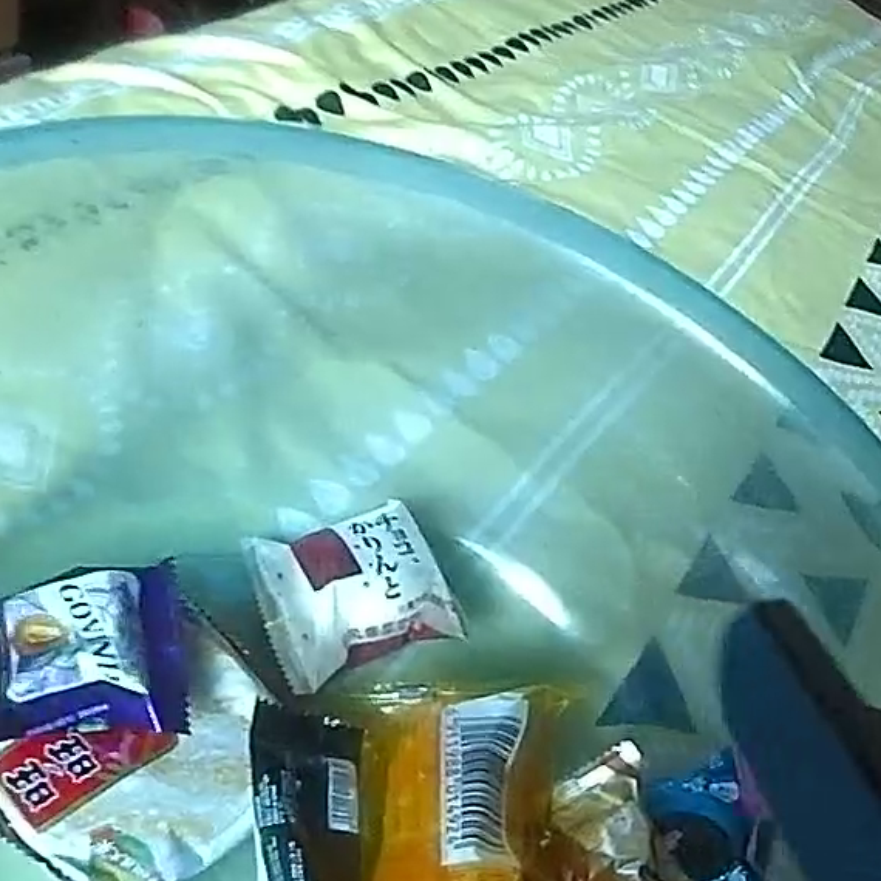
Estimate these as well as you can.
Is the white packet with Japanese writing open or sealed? Sealed
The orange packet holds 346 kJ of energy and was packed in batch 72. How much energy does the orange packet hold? The orange packet holds 346 kJ of energy.
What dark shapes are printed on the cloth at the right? The cloth has rows of dark triangles printed on it.
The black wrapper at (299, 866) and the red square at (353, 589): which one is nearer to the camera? The black wrapper
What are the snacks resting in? They are in a large, see-through bluish-green bowl or dish on a patterned cloth.
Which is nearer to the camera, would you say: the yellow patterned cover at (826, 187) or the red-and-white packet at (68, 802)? The red-and-white packet
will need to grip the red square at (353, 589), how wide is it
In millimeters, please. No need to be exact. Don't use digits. Fifty-seven millimetres
